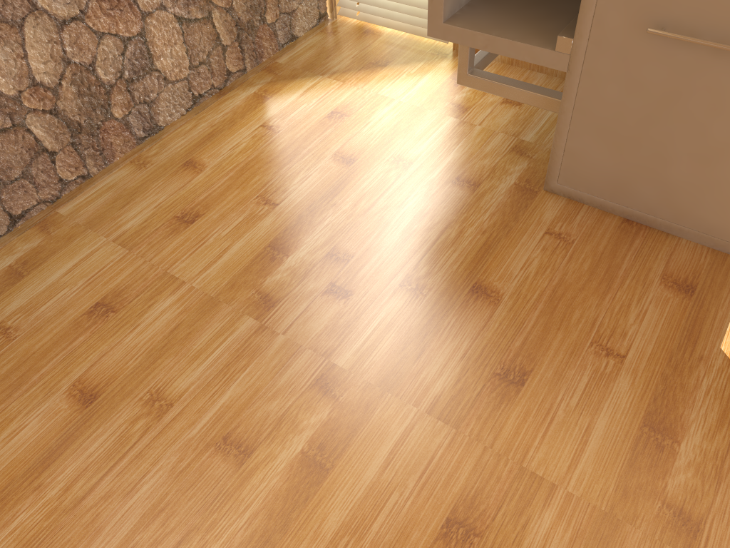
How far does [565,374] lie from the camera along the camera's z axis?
1.15 metres

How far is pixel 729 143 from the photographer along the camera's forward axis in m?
1.19

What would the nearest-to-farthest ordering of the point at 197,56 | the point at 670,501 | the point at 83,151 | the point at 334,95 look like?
the point at 670,501 → the point at 83,151 → the point at 197,56 → the point at 334,95

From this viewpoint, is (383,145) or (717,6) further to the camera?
(383,145)

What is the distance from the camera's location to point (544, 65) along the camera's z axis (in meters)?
1.30

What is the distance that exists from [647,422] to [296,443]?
597 millimetres

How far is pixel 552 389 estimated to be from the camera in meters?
1.13

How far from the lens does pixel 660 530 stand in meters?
0.95

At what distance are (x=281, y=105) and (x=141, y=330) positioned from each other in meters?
0.84

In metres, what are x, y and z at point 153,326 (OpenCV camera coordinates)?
(-0.43, 0.11, 1.27)

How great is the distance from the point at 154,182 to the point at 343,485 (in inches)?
37.4

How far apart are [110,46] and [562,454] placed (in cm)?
132

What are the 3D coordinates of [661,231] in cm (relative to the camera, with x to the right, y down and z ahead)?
(65, -9, 139)

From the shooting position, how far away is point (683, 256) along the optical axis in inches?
52.5

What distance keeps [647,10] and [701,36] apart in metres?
0.10

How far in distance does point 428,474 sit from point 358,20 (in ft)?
5.40

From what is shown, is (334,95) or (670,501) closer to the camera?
(670,501)

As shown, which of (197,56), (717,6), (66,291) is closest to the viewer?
(717,6)

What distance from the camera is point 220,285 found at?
1.34 m

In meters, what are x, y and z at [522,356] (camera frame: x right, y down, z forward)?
(0.29, 0.15, 1.18)

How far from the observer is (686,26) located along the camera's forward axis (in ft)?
3.61

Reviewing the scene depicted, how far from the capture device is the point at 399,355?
1.19 meters

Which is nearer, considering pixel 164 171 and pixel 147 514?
pixel 147 514
